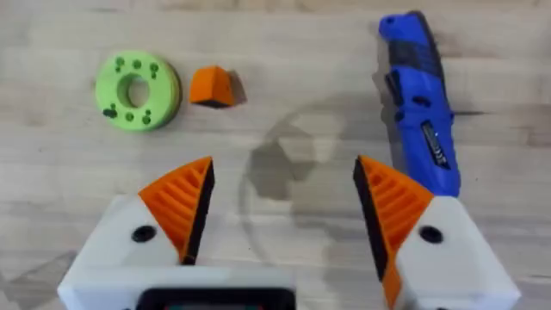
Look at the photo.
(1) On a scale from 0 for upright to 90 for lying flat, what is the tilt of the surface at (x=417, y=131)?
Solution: roughly 63 deg
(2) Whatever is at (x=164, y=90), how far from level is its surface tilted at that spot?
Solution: roughly 2 deg
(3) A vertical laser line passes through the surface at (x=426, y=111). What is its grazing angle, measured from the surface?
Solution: roughly 81 deg
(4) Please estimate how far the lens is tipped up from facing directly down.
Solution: roughly 7 deg
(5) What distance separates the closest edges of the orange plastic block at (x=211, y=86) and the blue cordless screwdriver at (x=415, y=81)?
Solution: roughly 154 mm
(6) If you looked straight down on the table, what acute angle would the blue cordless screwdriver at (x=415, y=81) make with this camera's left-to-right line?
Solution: roughly 77 deg
